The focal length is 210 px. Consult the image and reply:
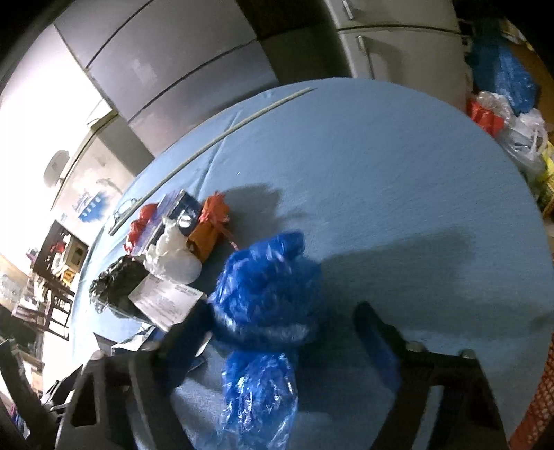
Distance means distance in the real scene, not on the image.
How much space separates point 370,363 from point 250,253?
0.312ft

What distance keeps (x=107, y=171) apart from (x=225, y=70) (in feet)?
2.67

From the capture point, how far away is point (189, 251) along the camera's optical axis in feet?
0.59

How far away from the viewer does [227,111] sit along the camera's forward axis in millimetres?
500

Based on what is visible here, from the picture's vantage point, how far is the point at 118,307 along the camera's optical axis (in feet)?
0.60

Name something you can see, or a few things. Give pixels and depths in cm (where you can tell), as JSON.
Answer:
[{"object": "red mesh basket", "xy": [540, 408]}, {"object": "crumpled blue plastic bag", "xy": [267, 294], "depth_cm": 9.7}]

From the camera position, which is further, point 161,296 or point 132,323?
point 132,323

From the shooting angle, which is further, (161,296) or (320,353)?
(161,296)

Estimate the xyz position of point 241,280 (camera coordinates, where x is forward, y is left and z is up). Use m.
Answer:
(0.100, 0.018, -0.018)

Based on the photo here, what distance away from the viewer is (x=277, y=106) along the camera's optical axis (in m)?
0.37

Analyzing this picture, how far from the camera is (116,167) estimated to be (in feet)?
2.58

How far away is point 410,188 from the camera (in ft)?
0.51

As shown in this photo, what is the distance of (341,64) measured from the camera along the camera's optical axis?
592 millimetres

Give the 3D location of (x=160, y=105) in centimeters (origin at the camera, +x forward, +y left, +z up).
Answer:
(53.9, 41.5, 47.7)

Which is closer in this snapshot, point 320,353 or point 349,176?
point 320,353

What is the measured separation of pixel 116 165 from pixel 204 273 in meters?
1.03

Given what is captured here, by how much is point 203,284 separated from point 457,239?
0.22m

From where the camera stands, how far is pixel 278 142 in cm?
27.6
